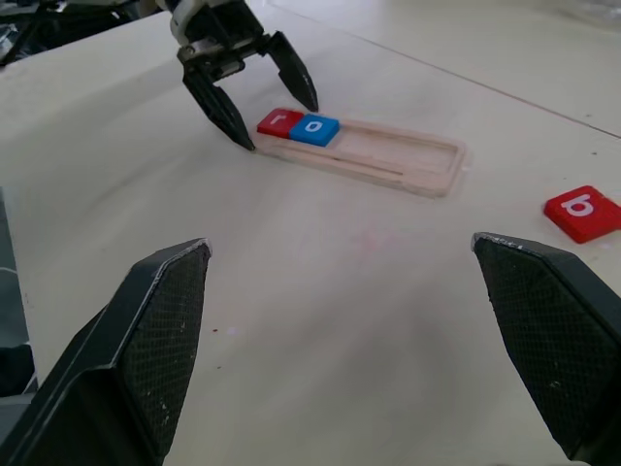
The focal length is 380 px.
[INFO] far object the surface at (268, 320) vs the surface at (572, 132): the surface at (572, 132)
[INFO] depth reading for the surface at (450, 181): 24.2cm
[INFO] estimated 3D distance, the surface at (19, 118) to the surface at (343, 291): 45.4cm
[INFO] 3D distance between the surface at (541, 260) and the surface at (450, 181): 17.8cm
